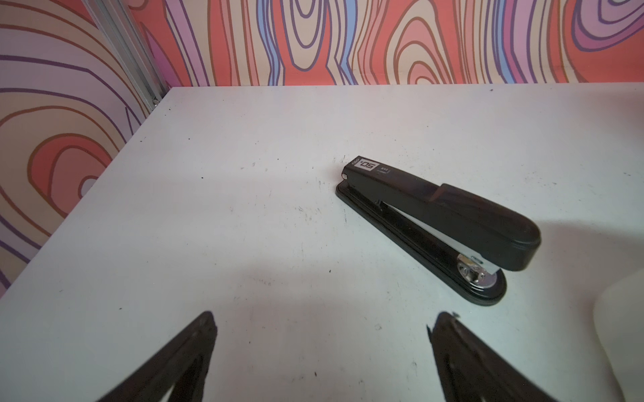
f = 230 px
Which way should I jog the tool to line it up with the black stapler at (x=438, y=222), left or right?

right

Give the depth of the black stapler at (x=438, y=222) relative to the camera. (Unit: millimeters) Number only.

160

